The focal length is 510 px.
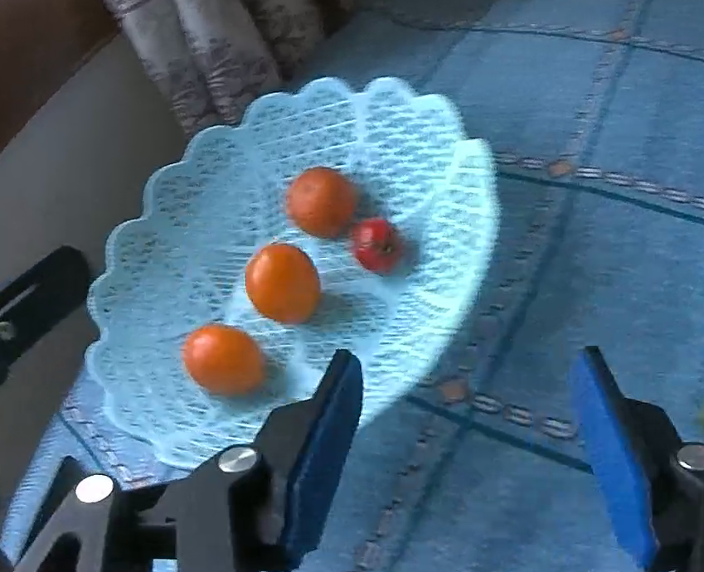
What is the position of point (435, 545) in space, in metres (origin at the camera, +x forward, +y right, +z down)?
(0.182, 0.028, 0.103)

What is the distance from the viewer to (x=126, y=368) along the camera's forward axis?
243 mm

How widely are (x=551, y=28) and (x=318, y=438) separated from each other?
1.109ft

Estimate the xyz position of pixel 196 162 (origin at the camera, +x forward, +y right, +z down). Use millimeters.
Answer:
(299, -98, -72)

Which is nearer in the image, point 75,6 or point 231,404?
point 231,404

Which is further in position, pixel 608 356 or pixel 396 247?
pixel 396 247

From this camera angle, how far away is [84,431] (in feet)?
0.94

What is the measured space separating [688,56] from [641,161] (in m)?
0.11

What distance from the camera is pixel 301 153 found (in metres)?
0.30

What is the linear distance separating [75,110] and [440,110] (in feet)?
0.99

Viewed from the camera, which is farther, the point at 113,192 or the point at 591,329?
the point at 113,192

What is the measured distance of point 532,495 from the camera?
0.18 m

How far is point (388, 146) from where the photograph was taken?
271 millimetres

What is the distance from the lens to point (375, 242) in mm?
243

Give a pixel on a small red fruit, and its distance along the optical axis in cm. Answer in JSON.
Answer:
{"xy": [377, 244], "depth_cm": 24.3}

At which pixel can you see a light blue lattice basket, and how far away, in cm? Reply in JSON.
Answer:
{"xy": [174, 197], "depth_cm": 29.8}

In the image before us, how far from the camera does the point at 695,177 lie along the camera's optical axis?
21.2 cm

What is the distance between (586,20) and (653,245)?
0.665ft

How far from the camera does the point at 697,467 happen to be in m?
0.06
